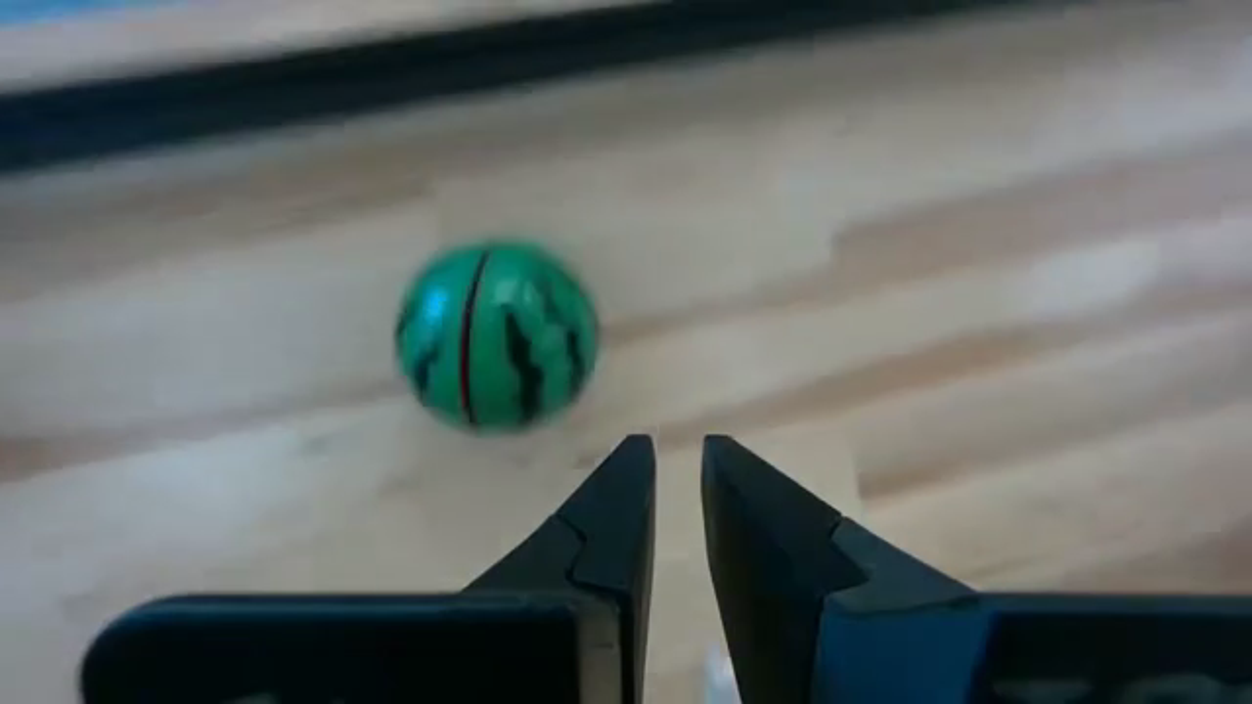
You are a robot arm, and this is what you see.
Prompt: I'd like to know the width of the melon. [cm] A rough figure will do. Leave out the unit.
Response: 6

